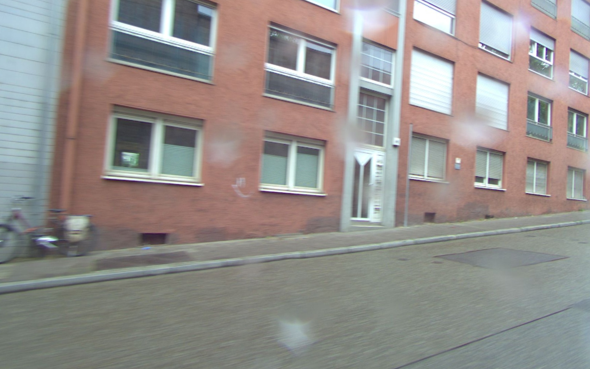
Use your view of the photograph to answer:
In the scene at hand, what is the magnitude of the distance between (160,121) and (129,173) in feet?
4.26

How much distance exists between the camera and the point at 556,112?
16.9 meters

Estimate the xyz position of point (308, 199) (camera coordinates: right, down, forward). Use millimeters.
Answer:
(374, 380, 9843)

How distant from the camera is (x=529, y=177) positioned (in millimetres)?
15999

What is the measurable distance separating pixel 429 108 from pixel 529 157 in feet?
22.7

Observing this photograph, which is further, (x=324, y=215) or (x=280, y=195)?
(x=324, y=215)

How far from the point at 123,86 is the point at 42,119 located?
1595mm

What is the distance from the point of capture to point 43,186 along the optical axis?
268 inches

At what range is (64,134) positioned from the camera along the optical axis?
6.91 m

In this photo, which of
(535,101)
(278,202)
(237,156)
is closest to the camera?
(237,156)

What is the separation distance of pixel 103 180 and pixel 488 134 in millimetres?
13459

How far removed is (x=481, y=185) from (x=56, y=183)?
13.6 m

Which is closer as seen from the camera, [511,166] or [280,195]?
[280,195]

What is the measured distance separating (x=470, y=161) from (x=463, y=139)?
2.90 feet

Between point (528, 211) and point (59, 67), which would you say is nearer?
point (59, 67)

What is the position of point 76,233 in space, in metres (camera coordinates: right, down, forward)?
(-4.08, 0.88, 6.71)

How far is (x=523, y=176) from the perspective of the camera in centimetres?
1564

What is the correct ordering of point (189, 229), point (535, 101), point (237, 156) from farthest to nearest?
point (535, 101) > point (237, 156) > point (189, 229)

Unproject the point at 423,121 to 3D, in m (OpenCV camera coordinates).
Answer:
(4.36, -2.06, 12.13)

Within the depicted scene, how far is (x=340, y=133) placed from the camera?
34.1 ft

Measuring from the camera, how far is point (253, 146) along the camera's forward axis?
353 inches

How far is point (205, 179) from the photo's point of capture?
27.5 ft

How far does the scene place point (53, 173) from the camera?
688 centimetres
